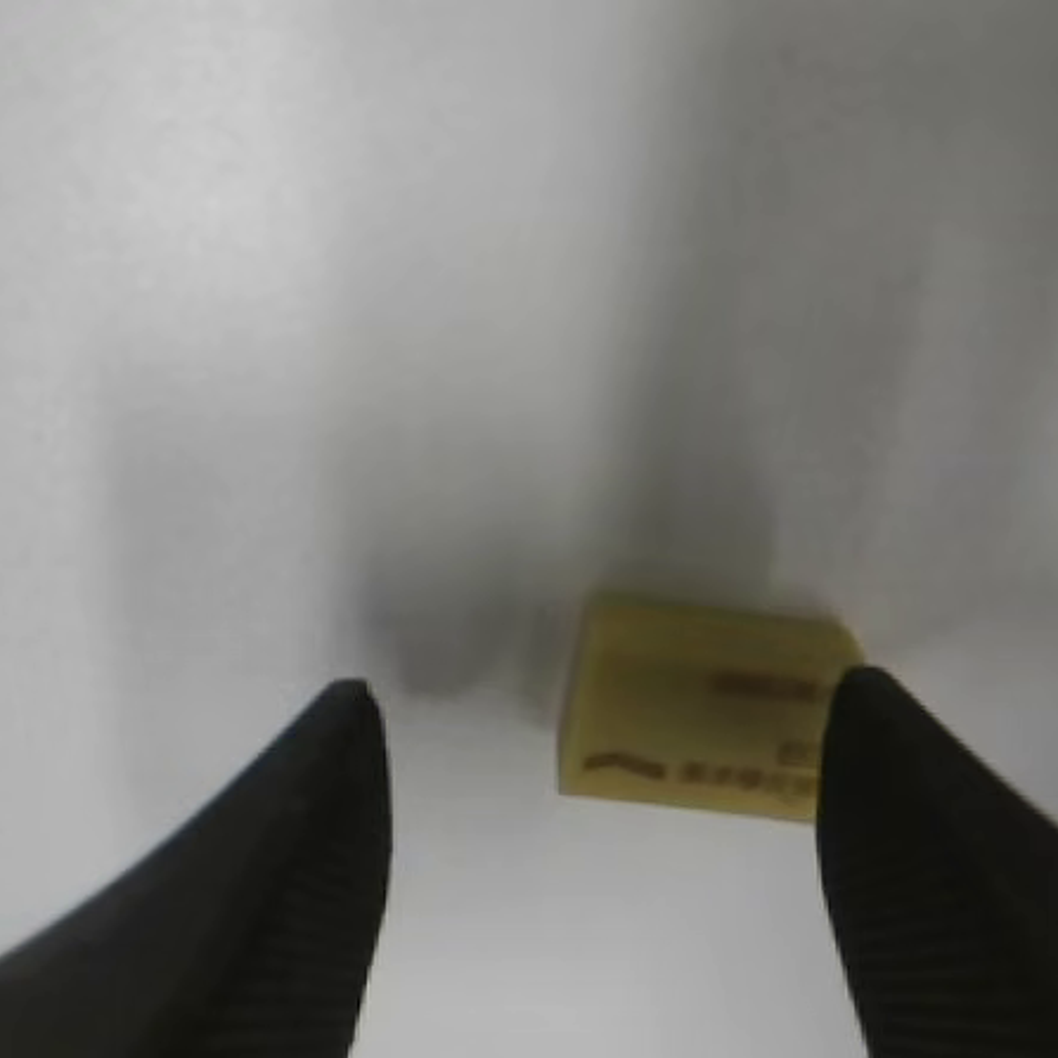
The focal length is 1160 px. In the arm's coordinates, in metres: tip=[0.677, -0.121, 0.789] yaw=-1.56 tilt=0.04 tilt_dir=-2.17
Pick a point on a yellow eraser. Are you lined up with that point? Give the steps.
Yellow eraser: pixel (699, 704)
Where the gripper would land: (610, 737)
Error right in the picture ≈ 0.010 m
Error up in the picture ≈ 0.004 m
Picture right, in the arm's axes = (cos(yaw), sin(yaw)) = (cos(-1.56), sin(-1.56)) = (0.011, -1.000)
Picture up, in the arm's axes = (-sin(yaw), cos(yaw)) = (1.000, 0.011)
Move = error right × picture right + error up × picture up = 0.010 × (0.011, -1.000) + 0.004 × (1.000, 0.011) = (0.004, -0.010) m
Target = tip + move = (0.677, -0.121) + (0.004, -0.010) = (0.681, -0.131) m
Distance to move = √(0.004² + (-0.010)²) = 0.011 m
Lined up (within 0.02 m)? 0.011 < 0.02, so yes
